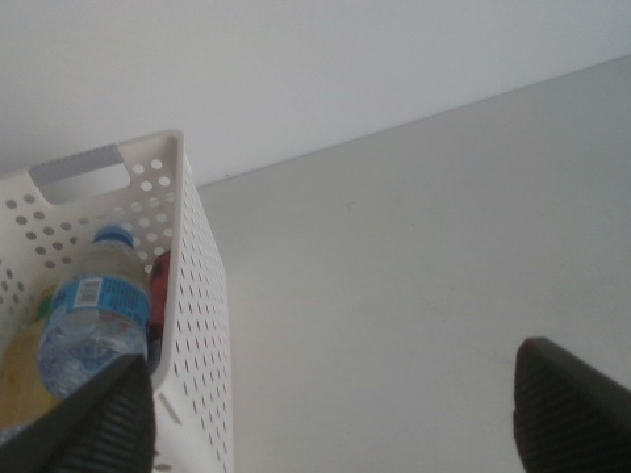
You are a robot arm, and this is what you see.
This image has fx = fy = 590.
Tell me the distance from the viewpoint to the dustbin @ (196, 302). Report lengths in mm.
378
Find the real distance, not the image one, between the yellowish tea bottle @ (23, 386) and the dustbin @ (196, 302). Report lengths in mm.
163
Please tell me whether the yellowish tea bottle @ (23, 386) or the point at (237, 92) is farther from the camera.
point at (237, 92)
How far into the scene is the point at (454, 92), counting from the camera (mm)?
665
What's the depth to the point at (405, 130) (mm)?
669
Does the point at (420, 235) sit beyond the 710 mm mark from the camera?
no
I'd like the distance from the camera to the point at (218, 262). Report lengths in mm.
512
